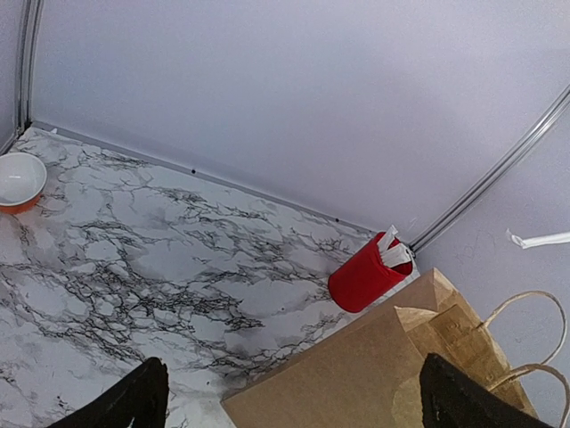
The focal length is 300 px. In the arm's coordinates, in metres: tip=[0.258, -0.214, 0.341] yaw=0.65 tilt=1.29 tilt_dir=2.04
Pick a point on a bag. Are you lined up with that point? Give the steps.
Bag: pixel (298, 401)
Spot straight below the gripper: (156, 427)
Gap right in the image ≈ 0.111 m
Gap up in the image ≈ 0.032 m
Image right, in the arm's axes = (cos(yaw), sin(yaw)) = (cos(0.65), sin(0.65)) = (0.796, 0.605)
Image up, in the arm's axes = (-sin(yaw), cos(yaw)) = (-0.605, 0.796)
Move = gap right * image right + gap up * image up = 0.111 * (0.796, 0.605) + 0.032 * (-0.605, 0.796) = (0.069, 0.093) m
Target = tip + move = (0.258, -0.214) + (0.069, 0.093) = (0.327, -0.121) m
Distance to move = sqrt(0.069^2 + 0.093^2) = 0.116 m
Lined up (within 0.02 m)? 0.116 >= 0.02, so no
